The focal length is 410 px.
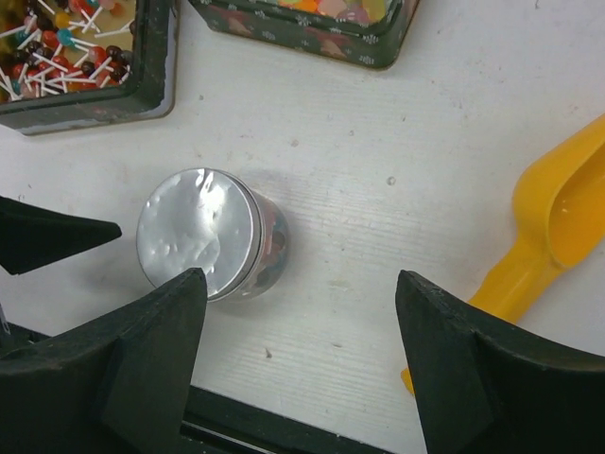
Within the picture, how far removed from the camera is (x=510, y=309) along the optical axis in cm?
22.4

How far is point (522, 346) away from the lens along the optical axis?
0.254 feet

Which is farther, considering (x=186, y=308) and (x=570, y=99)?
(x=570, y=99)

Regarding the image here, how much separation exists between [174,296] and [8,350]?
0.545 feet

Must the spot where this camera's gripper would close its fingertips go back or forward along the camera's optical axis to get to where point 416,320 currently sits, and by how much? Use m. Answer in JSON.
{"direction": "back", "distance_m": 0.028}

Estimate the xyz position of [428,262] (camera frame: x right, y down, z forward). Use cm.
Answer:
(8.4, 2.4, 27.2)

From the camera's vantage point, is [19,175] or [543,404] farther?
[19,175]

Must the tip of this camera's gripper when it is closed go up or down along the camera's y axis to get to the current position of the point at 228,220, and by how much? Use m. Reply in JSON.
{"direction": "up", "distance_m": 0.022}

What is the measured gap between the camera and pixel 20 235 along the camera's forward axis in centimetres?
26.5

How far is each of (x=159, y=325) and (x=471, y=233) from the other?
22.1cm

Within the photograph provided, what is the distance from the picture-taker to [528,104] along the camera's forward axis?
26.8cm

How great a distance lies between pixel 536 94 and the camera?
268 millimetres

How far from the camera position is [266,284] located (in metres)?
0.29

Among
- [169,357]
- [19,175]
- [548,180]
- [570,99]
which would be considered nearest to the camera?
[169,357]

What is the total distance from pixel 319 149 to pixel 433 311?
215 mm

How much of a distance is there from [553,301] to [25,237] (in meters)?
0.34

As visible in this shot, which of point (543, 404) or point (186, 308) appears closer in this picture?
point (543, 404)

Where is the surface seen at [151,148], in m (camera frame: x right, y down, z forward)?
(-0.127, -0.066, 0.347)

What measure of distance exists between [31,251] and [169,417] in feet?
0.74

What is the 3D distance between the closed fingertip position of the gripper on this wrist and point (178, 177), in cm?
14.1

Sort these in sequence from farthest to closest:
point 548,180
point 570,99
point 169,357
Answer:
point 570,99 > point 548,180 > point 169,357

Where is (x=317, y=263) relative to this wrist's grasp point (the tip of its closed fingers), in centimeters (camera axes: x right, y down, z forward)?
(1.2, 0.8, 14.4)

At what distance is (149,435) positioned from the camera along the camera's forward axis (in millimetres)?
98

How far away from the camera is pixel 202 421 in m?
0.30

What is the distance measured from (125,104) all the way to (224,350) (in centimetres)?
20.3

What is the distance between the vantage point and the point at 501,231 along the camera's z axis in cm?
26.2

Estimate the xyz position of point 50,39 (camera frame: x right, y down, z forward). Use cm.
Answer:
(-23.4, -17.4, 37.9)
